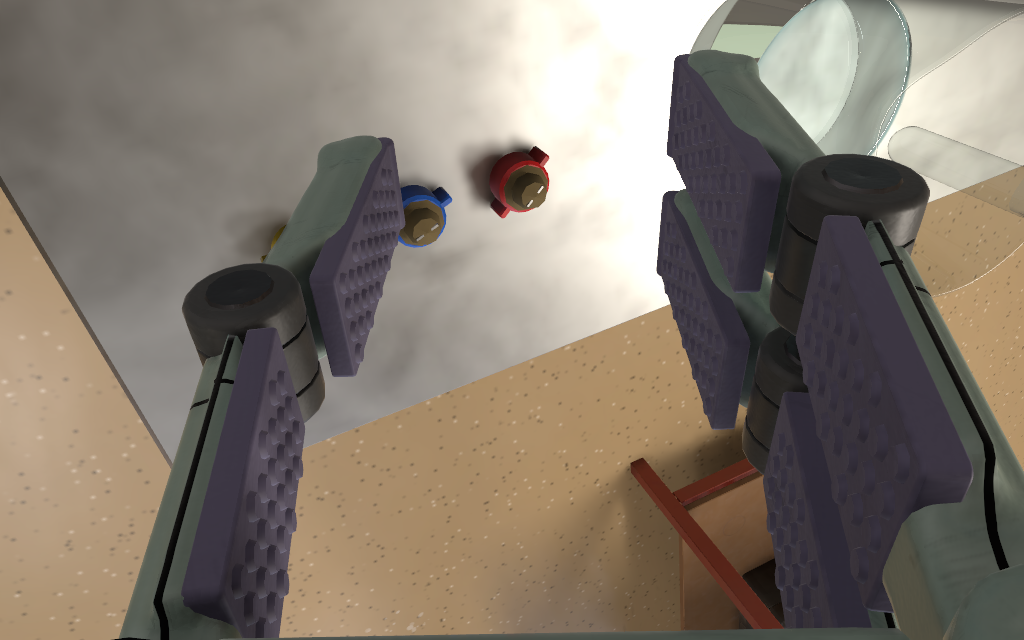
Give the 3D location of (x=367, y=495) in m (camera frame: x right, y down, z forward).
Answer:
(-0.324, 0.393, 1.680)

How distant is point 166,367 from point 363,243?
282 millimetres

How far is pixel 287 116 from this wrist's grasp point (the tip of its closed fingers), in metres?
0.23

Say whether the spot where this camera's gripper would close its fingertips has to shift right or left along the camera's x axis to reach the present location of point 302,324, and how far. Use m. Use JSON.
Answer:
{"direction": "left", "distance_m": 0.031}

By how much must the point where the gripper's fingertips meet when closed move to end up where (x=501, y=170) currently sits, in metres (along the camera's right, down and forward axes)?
(-0.009, -0.055, 0.234)

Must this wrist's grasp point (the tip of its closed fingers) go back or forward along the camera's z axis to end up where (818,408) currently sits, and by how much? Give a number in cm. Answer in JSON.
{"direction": "back", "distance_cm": 4.9}

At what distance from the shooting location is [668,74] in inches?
15.15

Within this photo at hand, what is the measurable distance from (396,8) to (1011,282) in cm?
253.1

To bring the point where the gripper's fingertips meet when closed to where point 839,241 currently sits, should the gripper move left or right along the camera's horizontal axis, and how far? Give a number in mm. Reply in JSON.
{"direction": "right", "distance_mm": 30}

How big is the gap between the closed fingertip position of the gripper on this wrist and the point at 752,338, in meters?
0.04

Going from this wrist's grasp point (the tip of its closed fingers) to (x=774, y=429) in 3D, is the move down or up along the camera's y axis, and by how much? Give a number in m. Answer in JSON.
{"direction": "down", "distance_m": 0.032}

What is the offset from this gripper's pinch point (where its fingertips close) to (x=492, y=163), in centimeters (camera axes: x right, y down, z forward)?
(-1.3, -6.0, 24.1)

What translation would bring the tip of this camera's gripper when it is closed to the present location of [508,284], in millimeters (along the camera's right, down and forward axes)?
(-6, -2, 282)

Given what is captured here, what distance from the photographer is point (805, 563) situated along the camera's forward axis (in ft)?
0.27

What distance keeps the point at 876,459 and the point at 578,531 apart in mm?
2083

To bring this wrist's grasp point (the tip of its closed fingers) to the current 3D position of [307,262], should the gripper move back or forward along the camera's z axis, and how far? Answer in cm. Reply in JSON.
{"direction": "back", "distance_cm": 2.3}

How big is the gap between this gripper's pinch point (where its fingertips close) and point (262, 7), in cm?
22.2

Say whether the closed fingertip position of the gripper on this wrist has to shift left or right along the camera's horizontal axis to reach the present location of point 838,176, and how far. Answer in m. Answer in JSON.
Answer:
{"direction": "right", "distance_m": 0.034}

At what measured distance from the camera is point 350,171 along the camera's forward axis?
0.12 metres

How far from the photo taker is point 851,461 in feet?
0.22
